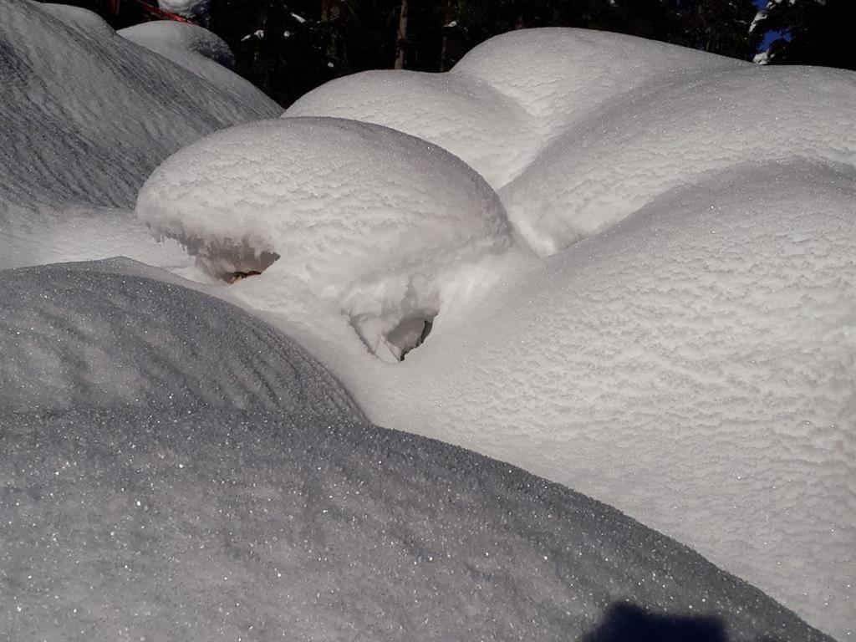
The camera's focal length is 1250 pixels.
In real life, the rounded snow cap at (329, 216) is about 96 cm long.
